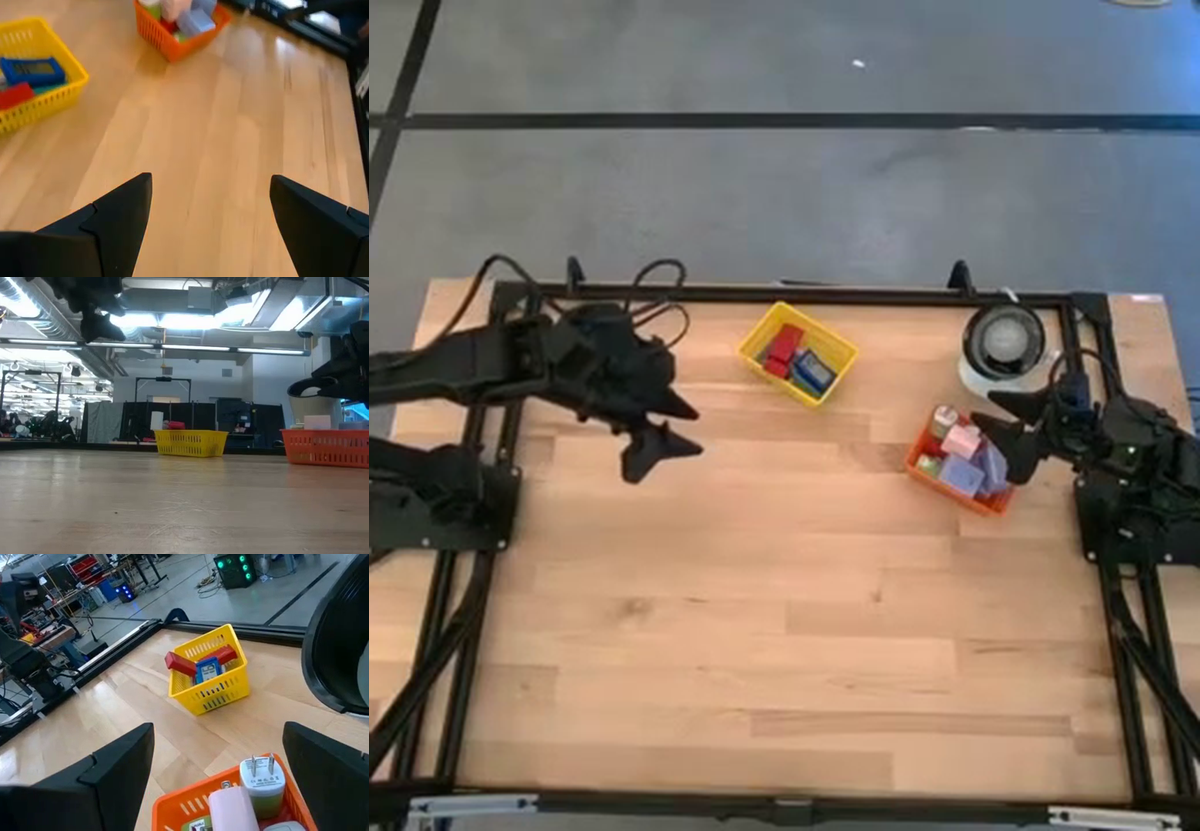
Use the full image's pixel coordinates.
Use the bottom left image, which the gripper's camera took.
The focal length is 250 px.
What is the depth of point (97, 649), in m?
2.41
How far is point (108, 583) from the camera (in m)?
6.02
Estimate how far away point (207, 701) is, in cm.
34.9
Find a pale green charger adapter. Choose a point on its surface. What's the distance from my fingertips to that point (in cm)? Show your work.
Where the fingertips would meet: pixel (222, 733), depth: about 10.9 cm
Pale green charger adapter: pixel (262, 779), depth: about 17.2 cm
Ahead = object depth - fingertip depth = 17.2 - 10.9 = 6.3 cm
Right of the fingertips: about 3.4 cm
Down from the fingertips: about 4.3 cm
Distance = sqrt(ahead^2 + right^2 + down^2) = sqrt(6.3^2 + 3.4^2 + 4.3^2) = 8.4 cm
